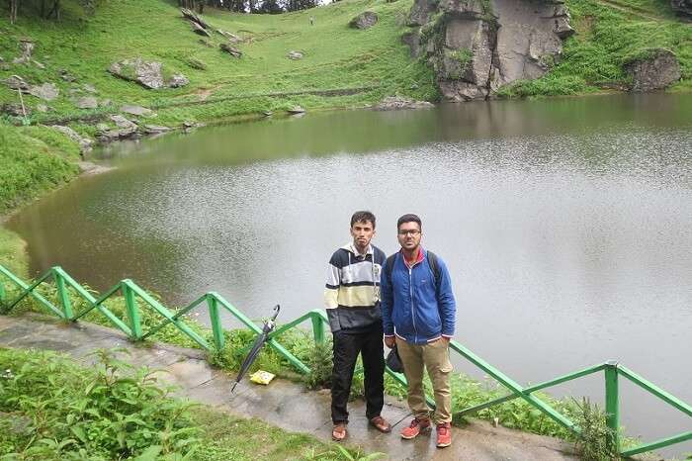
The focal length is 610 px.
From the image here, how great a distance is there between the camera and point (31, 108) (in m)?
45.9

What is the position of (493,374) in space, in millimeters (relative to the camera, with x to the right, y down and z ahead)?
(1478, 1438, 6051)

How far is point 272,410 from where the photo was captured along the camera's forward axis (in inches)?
286

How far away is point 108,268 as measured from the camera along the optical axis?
17.8 meters

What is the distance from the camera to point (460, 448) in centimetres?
614

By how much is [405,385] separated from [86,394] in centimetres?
347

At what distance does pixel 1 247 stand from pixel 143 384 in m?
16.0

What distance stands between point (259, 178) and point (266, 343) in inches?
840

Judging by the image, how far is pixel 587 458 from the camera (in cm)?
580

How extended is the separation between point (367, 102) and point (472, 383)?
166 feet

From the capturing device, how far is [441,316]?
586cm

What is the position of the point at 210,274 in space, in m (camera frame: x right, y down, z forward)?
(-3.76, 1.22, 16.73)

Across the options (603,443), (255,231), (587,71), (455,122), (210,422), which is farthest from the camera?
(587,71)

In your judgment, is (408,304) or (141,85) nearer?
(408,304)

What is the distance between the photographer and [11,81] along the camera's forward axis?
158 ft

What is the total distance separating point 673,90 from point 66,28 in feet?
188

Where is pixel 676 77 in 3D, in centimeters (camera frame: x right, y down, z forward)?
(2657, -1227, 4862)

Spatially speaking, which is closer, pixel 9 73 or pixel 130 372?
pixel 130 372

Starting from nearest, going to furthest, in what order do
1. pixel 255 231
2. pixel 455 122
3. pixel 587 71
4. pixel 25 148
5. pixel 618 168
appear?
pixel 255 231 → pixel 618 168 → pixel 25 148 → pixel 455 122 → pixel 587 71

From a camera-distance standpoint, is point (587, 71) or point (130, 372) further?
point (587, 71)

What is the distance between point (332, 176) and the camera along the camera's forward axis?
92.4 feet

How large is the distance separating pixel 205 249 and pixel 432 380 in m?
13.9

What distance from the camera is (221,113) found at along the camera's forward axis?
2128 inches
